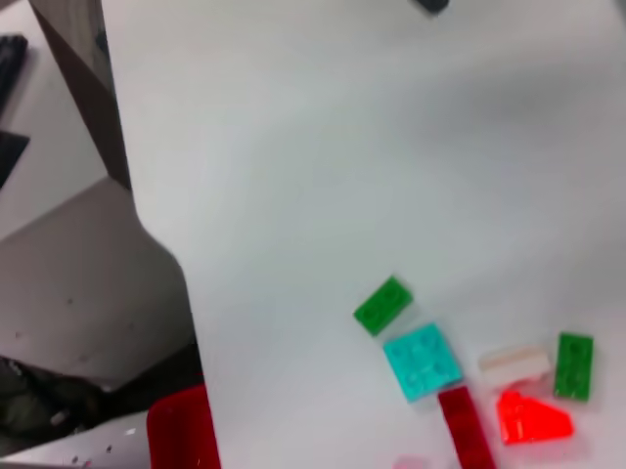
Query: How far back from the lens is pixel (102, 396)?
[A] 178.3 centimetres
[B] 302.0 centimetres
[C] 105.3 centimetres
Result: [C] 105.3 centimetres
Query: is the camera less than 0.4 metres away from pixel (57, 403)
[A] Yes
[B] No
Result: [B] No
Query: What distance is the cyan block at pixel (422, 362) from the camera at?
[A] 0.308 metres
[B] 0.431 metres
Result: [A] 0.308 metres
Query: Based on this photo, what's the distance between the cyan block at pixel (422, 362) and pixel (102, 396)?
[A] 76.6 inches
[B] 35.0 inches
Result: [B] 35.0 inches
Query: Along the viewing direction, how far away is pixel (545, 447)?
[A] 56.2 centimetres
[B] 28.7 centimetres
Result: [B] 28.7 centimetres
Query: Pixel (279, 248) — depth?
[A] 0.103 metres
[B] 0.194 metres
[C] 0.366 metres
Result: [C] 0.366 metres
